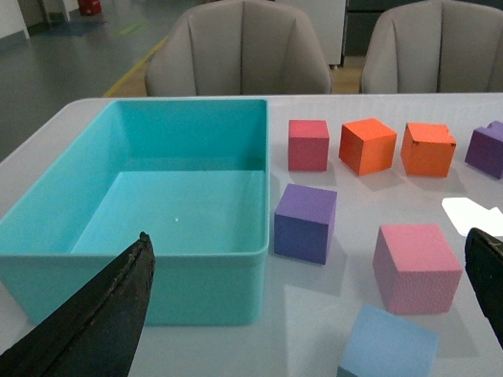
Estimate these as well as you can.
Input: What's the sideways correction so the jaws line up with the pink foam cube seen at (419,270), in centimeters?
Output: Approximately 12.7cm right.
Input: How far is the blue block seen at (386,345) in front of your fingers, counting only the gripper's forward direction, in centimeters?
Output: Approx. 9.2cm.
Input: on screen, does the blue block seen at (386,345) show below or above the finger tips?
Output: The blue block seen at (386,345) appears below the finger tips in the picture.
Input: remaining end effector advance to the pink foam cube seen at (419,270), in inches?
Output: It's 6.3in.
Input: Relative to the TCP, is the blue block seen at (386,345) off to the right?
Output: Yes.
